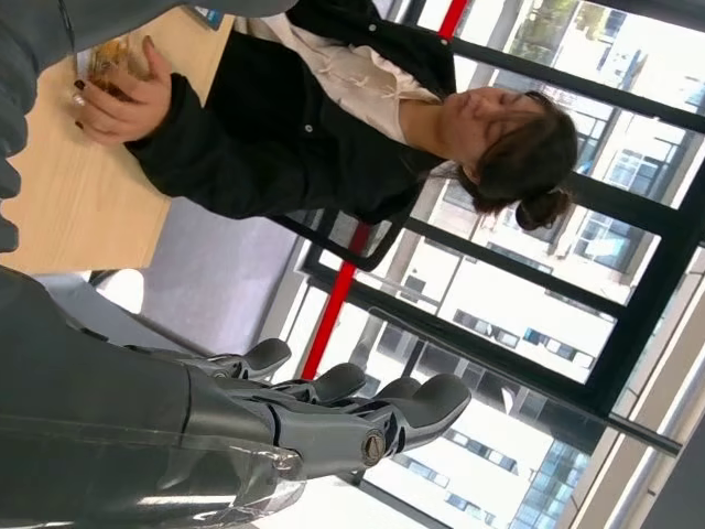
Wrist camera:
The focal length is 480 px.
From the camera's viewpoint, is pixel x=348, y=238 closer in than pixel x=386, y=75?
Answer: No
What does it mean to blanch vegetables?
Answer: boil briefly, then cool in ice water
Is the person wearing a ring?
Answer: yes, on one hand
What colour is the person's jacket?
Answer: The jacket is black.
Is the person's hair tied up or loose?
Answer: tied up in a bun
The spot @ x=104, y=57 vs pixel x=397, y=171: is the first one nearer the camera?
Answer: Yes
